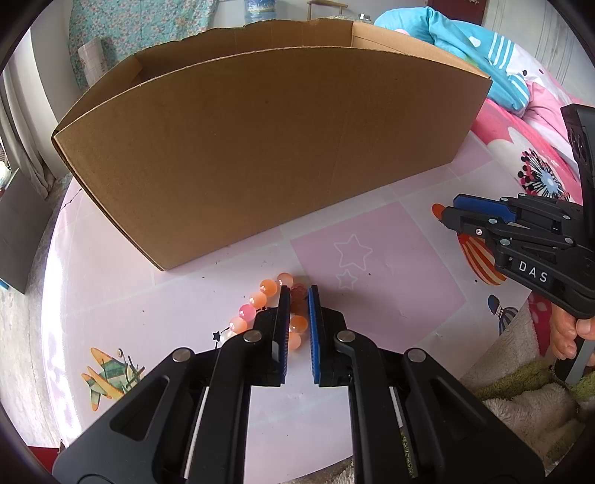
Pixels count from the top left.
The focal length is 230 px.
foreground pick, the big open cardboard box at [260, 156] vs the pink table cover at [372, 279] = The big open cardboard box.
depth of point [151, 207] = 8.9 cm.
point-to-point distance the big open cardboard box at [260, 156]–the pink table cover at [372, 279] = 9.7 cm.
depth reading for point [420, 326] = 11.9 cm.
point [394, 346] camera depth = 11.3 cm.
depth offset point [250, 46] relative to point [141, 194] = 12.0 cm.
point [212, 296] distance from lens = 12.7 cm.
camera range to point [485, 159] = 21.7 cm.
